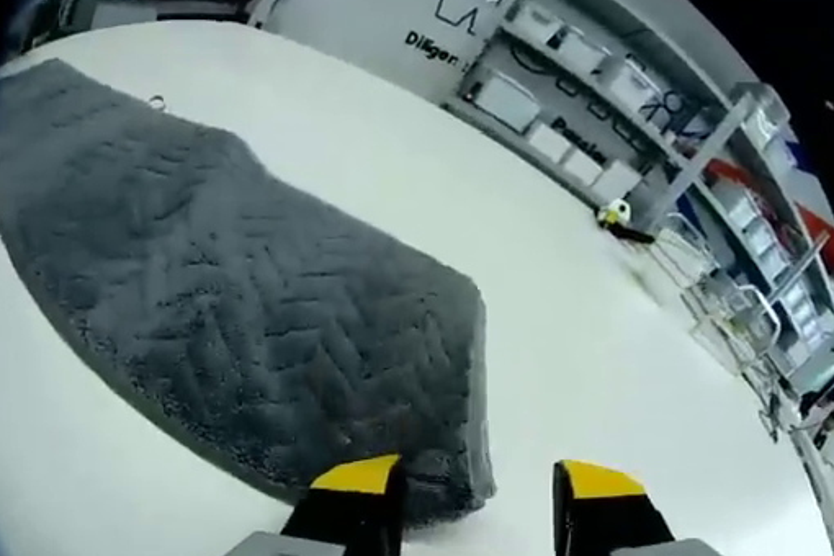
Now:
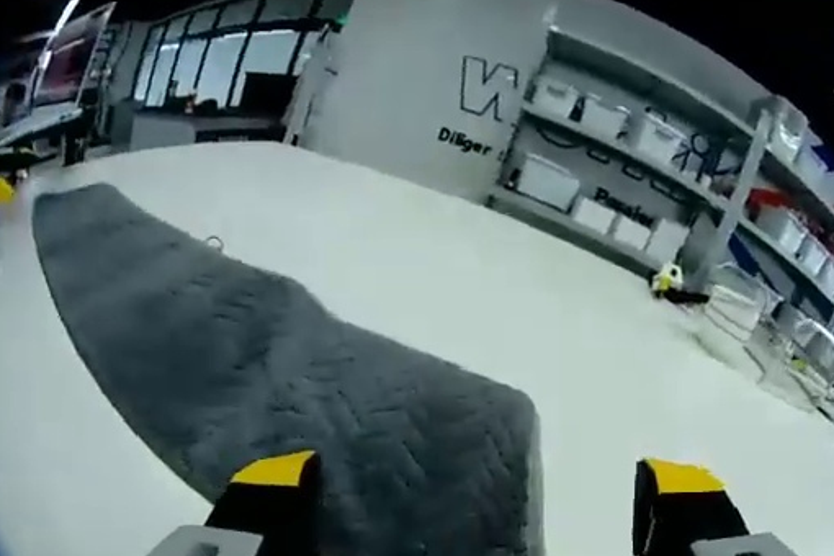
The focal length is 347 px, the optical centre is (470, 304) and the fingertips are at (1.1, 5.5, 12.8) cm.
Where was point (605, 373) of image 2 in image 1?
[548, 283]
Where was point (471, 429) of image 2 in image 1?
[412, 307]
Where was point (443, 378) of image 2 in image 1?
[385, 250]
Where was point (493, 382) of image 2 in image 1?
[437, 263]
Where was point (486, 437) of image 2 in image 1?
[428, 319]
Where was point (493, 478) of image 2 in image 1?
[432, 367]
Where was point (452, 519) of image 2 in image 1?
[383, 410]
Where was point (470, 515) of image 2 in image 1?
[404, 408]
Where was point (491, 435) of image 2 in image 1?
[434, 317]
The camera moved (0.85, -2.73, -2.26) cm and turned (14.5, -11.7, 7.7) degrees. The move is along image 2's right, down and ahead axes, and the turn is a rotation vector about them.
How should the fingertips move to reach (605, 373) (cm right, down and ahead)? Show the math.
Match in image 1: (548, 283)
Lens distortion: too large to triangulate
Depth ≈ 34.8 cm
Right of the camera ≈ 14.6 cm
Down from the camera ≈ 7.4 cm
From the fingertips = (right, down, depth) - fingertips = (14.6, 7.4, 34.8) - (1.1, 5.5, 12.8) = (13.5, 1.9, 22.0) cm
Would the fingertips close on that exact spot? no
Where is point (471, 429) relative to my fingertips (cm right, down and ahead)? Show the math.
Match in image 1: (412, 307)
Lens distortion: too large to triangulate
Depth ≈ 20.2 cm
Right of the camera ≈ 0.1 cm
Down from the camera ≈ 7.6 cm
From the fingertips = (right, down, depth) - fingertips = (0.1, 7.6, 20.2) - (1.1, 5.5, 12.8) = (-1.0, 2.1, 7.4) cm
Would the fingertips close on that exact spot? no
